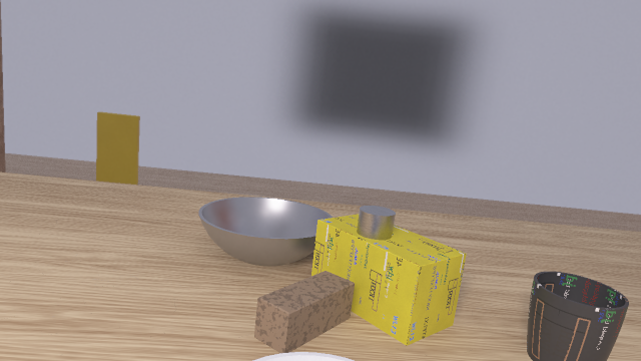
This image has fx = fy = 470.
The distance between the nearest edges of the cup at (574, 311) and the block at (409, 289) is 48mm.
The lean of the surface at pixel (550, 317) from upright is 4 degrees.
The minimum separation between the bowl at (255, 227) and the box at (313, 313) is 46mm.
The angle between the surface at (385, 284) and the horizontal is 90 degrees.
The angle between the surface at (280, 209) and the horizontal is 63 degrees.
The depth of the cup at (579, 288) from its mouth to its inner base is 50mm.
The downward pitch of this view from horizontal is 12 degrees.
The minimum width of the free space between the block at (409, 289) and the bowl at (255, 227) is 11mm.
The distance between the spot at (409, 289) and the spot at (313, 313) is 67mm.
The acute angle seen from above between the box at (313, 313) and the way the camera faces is 37 degrees.
